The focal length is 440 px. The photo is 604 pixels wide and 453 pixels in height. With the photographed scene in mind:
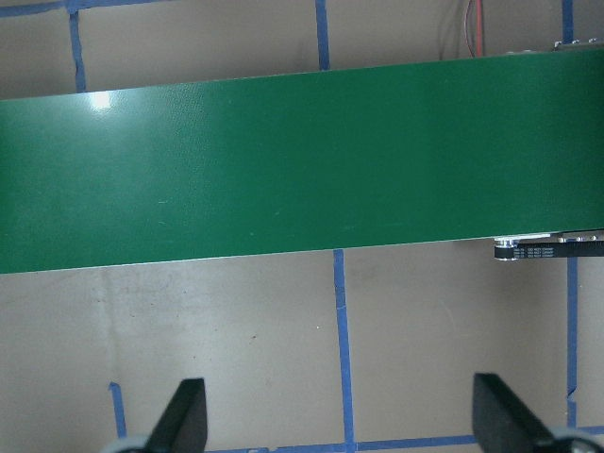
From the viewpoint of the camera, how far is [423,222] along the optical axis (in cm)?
36.9

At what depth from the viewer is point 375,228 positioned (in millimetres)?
371

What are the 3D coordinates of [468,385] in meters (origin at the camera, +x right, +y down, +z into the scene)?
(0.173, 0.167, 0.461)

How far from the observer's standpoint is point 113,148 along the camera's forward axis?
37.1 cm

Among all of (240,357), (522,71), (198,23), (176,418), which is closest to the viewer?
(176,418)

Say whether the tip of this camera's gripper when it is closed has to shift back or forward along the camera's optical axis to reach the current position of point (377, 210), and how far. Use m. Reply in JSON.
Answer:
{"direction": "forward", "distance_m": 0.209}

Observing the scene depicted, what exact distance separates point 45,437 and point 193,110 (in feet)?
1.298

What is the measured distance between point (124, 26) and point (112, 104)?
0.112 meters

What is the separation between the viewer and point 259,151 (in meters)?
0.368

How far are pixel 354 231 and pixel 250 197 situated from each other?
9.2 cm

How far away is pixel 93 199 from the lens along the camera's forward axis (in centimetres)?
37.5

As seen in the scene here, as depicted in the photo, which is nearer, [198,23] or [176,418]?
[176,418]

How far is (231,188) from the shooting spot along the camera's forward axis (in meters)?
0.371

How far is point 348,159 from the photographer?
0.366m

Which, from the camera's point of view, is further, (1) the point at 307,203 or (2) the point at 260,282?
(2) the point at 260,282

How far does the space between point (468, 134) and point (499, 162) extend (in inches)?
1.39

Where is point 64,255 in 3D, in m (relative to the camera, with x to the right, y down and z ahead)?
(-0.206, 0.025, 0.378)

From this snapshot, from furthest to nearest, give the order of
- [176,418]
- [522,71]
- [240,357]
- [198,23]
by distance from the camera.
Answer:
1. [240,357]
2. [198,23]
3. [522,71]
4. [176,418]

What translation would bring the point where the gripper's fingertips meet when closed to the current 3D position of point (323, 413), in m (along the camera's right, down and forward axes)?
(0.009, 0.142, 0.308)

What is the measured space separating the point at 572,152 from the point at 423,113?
128 mm

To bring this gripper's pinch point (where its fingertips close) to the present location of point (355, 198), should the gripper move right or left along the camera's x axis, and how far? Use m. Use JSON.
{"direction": "right", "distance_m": 0.031}

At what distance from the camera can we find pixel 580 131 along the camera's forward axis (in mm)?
361

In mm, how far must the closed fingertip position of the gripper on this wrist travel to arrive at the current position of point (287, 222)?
222

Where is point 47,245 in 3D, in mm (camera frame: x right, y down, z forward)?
(-221, 17, 378)

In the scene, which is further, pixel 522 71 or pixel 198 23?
pixel 198 23

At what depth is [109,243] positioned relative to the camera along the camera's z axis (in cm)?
37.7

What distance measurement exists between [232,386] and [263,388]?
0.033 metres
